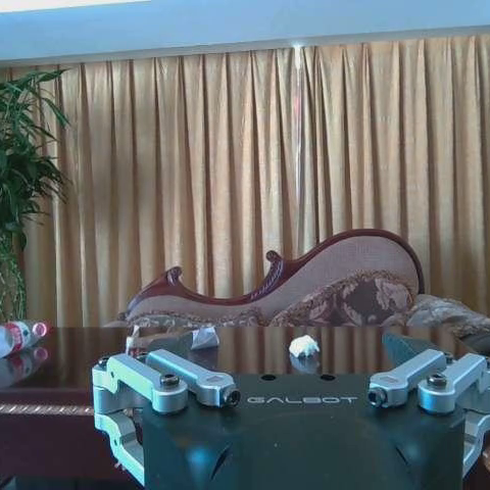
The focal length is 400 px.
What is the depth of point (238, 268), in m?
2.81
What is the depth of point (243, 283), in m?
2.81
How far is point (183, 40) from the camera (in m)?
2.47
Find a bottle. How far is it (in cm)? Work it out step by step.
Location: (3, 340)
Endpoints: (3, 324), (10, 355)
Span in pixels = √((10 − 3)² + (355 − 324)²) = 32 px
Actual span ≈ 6.6 cm
Depth = focal length × actual span ÷ span in pixels = 400 × 6.6 ÷ 32 = 82.5 cm
